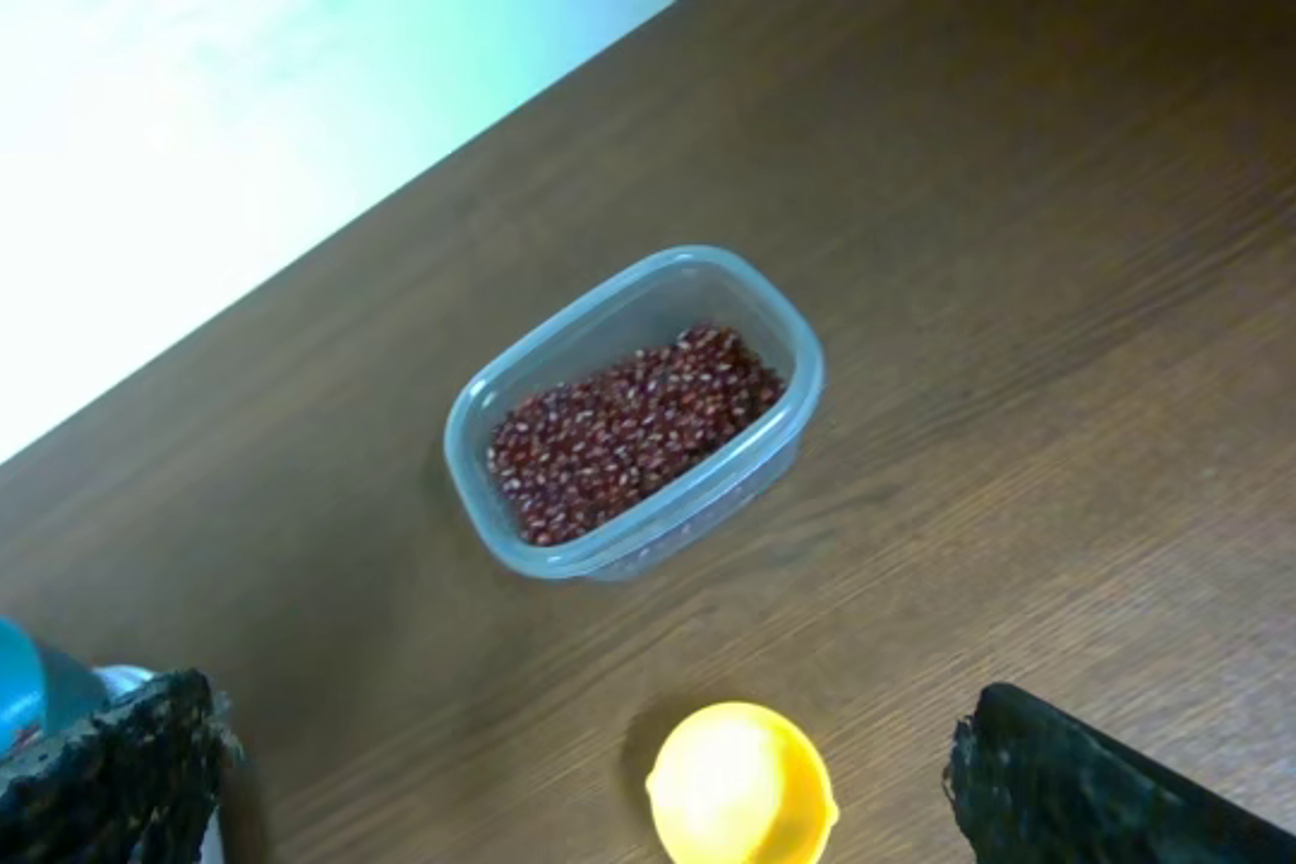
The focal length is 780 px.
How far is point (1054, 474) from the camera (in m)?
0.326
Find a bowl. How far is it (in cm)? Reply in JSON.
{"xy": [692, 284], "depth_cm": 36.6}
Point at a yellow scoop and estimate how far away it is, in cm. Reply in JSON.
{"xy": [740, 793], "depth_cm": 28.9}
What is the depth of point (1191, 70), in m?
0.399
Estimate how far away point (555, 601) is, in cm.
37.9
